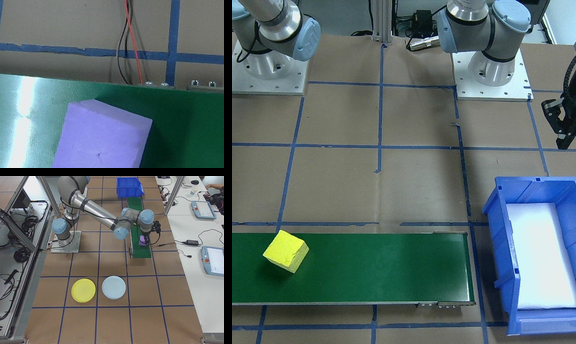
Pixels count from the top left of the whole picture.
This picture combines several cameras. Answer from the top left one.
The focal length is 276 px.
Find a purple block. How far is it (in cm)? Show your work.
Pixel: (100, 159)
Edges: (59, 141), (140, 164)
Span in the image = √((140 − 59)² + (164 − 141)²) = 84 px
Actual span ≈ 6.3 cm
Distance from the camera = focal length × actual span ÷ span in the image = 276 × 6.3 ÷ 84 = 20.7 cm
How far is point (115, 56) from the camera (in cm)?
33.6
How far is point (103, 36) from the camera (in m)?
0.341
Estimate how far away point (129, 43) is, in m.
0.333
